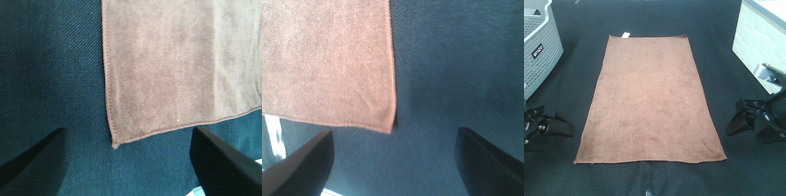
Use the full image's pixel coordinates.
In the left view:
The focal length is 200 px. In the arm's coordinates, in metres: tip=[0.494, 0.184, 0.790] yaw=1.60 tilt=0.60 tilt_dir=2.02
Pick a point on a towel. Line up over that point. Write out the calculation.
Towel: pixel (172, 65)
Going straight down, the gripper lands at: (90, 117)
Gap right in the picture ≈ 0.099 m
Gap up in the picture ≈ 0.044 m
Picture right, in the arm's axes = (cos(yaw), sin(yaw)) = (cos(1.60), sin(1.60)) = (-0.029, 1.000)
Picture up, in the arm's axes = (-sin(yaw), cos(yaw)) = (-1.000, -0.029)
Move = gap right · picture right + gap up · picture up = 0.099 · (-0.029, 1.000) + 0.044 · (-1.000, -0.029) = (-0.047, 0.098) m
Goal = tip + move = (0.494, 0.184) + (-0.047, 0.098) = (0.447, 0.282) m
Length of the move = √((-0.047)² + 0.098²) = 0.109 m
Already lined up (within 0.02 m)? 0.109 ≥ 0.02, so no
